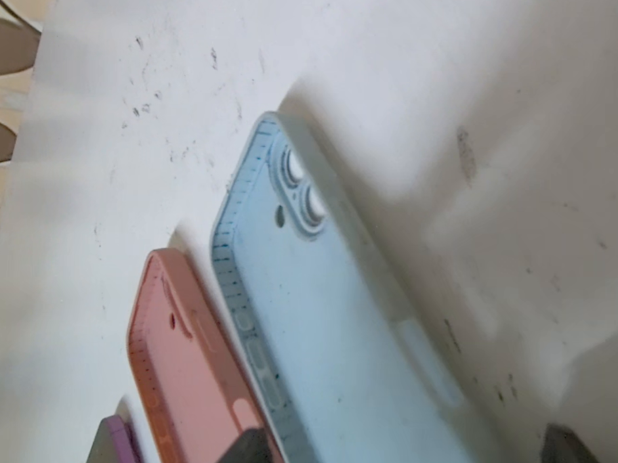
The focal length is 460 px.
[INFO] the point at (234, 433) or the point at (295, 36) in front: the point at (295, 36)
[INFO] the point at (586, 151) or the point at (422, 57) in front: the point at (586, 151)
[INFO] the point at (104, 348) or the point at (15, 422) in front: the point at (104, 348)
